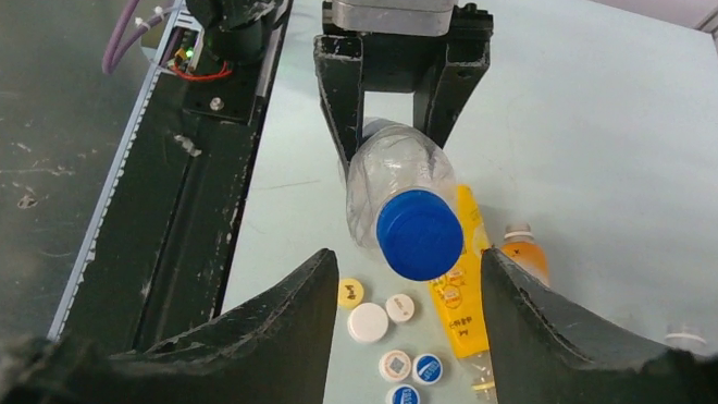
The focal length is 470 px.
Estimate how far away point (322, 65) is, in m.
0.21
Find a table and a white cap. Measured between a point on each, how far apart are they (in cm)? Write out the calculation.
Table: pixel (619, 158), depth: about 64.8 cm
White cap: pixel (368, 322), depth: about 46.4 cm
Gap in the image plane: about 37.8 cm
Depth gap = 64.8 - 46.4 = 18.4 cm
Distance = sqrt(gap in the image plane^2 + depth gap^2) = sqrt(37.8^2 + 18.4^2) = 42.0 cm
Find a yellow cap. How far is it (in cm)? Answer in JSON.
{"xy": [350, 291], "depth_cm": 47.2}
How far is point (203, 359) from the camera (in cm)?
6.7
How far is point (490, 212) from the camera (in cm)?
56.0
